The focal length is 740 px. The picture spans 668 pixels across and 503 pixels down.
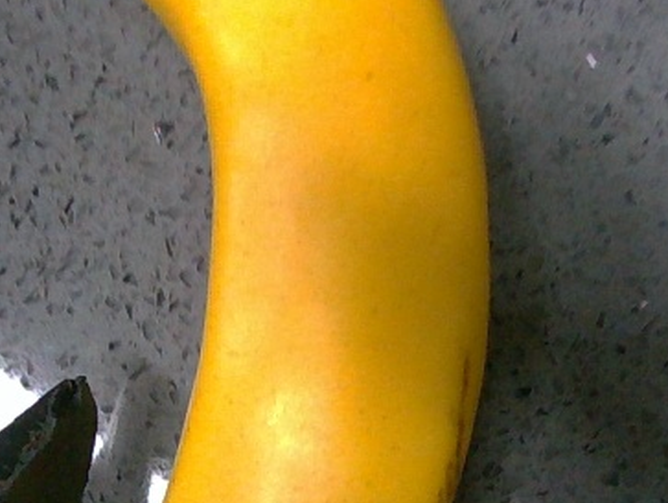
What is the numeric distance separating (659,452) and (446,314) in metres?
0.059

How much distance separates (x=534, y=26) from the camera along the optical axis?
134 millimetres

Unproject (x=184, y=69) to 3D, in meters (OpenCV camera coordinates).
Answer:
(-0.026, -0.032, 0.128)

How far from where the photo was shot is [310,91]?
0.300 ft

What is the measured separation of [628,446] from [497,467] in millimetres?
22

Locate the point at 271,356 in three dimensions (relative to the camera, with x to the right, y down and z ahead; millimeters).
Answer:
(-7, 12, 86)

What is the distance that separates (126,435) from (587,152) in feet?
0.304

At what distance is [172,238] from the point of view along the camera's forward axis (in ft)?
0.406

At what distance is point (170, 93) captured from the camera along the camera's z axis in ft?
0.418

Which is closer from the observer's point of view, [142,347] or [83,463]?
[83,463]

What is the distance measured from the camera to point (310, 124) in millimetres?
91

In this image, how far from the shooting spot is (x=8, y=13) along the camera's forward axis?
0.127 meters

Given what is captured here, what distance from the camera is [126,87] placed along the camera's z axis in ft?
0.416

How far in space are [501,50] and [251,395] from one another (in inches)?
3.23

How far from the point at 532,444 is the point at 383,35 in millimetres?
71

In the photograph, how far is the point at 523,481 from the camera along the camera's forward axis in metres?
0.121

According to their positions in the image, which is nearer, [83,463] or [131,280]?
[83,463]

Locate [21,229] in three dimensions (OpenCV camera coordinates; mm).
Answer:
(-52, -4, 121)

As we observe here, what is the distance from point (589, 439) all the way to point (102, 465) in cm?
8.0

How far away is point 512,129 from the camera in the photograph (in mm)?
131
